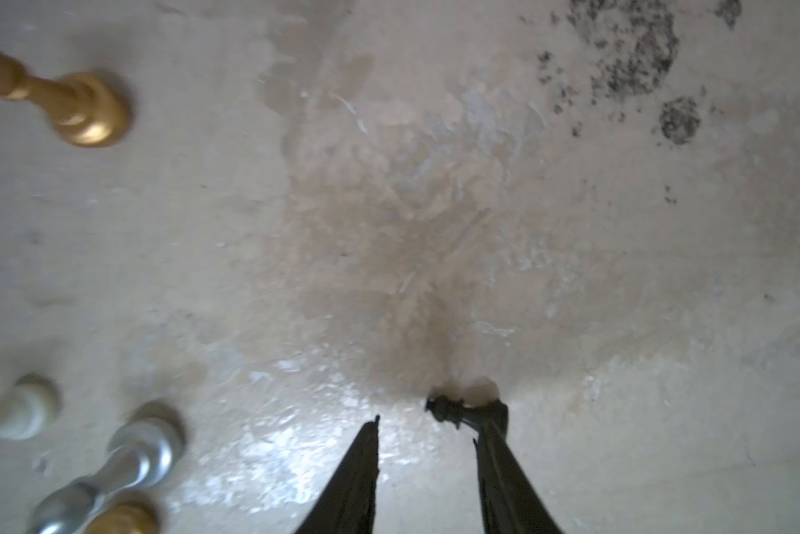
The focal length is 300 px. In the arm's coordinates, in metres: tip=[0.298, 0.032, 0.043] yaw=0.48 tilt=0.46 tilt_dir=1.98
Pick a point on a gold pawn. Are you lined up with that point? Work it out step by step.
Gold pawn: pixel (87, 114)
Where the gripper would land: (425, 392)
Error right in the image: about -0.124 m
Error up in the image: about 0.101 m
Image right, in the arm's axes = (cos(yaw), sin(yaw)) = (cos(0.48), sin(0.48)) = (0.887, 0.462)
Image up, in the arm's axes = (-sin(yaw), cos(yaw)) = (-0.462, 0.887)
Move = error right * image right + error up * image up = -0.124 * (0.887, 0.462) + 0.101 * (-0.462, 0.887) = (-0.157, 0.032) m
New position = tip + move = (0.298, 0.032) + (-0.157, 0.032) = (0.141, 0.064) m
Length of the move = sqrt((-0.157)^2 + 0.032^2) = 0.160 m
Lined up (within 0.02 m)? 0.160 >= 0.02, so no
